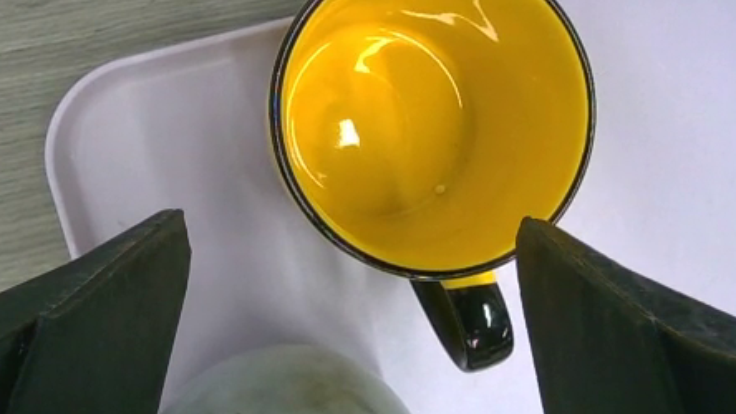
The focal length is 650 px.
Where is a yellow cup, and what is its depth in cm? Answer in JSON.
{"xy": [431, 106], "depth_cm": 24.7}
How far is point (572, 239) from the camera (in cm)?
12.4
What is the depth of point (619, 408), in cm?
9.0
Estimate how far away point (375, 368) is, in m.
0.252
